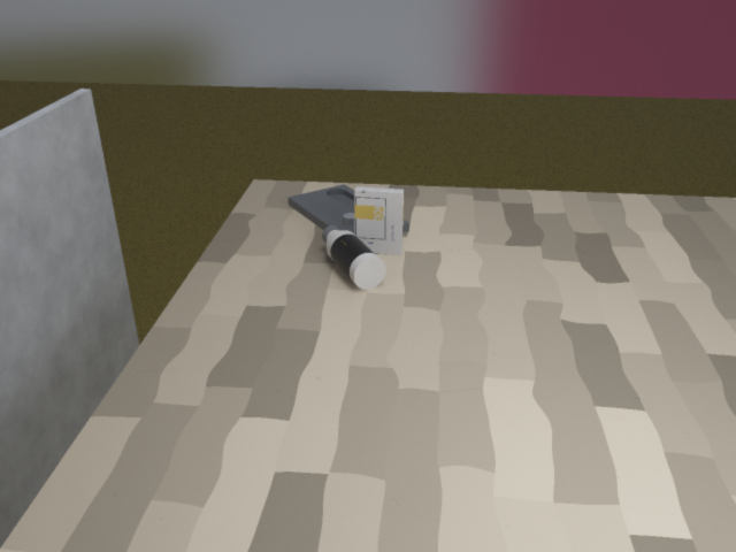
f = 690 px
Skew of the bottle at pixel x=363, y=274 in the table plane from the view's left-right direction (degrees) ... 64
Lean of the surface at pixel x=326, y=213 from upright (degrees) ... 90
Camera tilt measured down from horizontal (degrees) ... 29
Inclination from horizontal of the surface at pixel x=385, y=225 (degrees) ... 90
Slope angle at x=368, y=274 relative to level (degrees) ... 90
